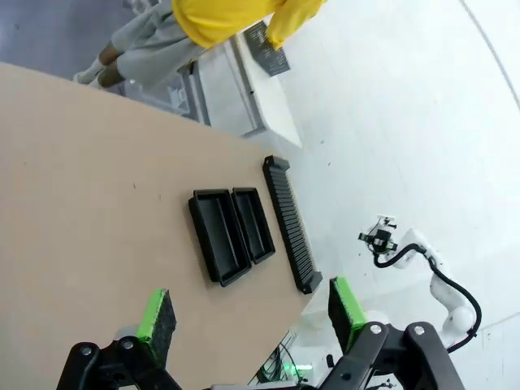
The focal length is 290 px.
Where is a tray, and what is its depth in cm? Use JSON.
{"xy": [215, 219], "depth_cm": 62.4}
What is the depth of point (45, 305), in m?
0.247
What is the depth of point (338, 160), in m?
2.064
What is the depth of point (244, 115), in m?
2.366
